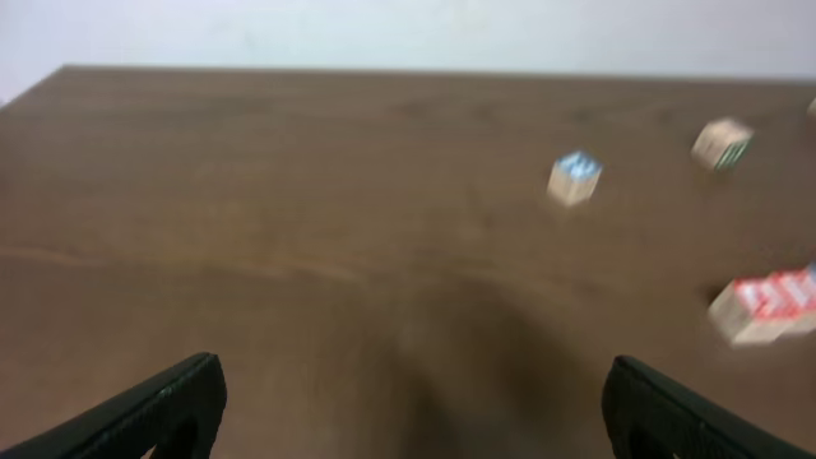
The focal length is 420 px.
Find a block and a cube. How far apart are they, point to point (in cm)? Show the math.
Block: pixel (576, 170), depth: about 36.0 cm
Cube: pixel (763, 307), depth: about 26.2 cm
Offset across the image: about 13.0 cm
Depth offset = 36.0 - 26.2 = 9.8 cm
Straight-line distance = sqrt(offset across the image^2 + depth offset^2) = sqrt(13.0^2 + 9.8^2) = 16.3 cm
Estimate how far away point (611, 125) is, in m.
0.460
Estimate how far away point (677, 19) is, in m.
0.509
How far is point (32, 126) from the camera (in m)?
0.492
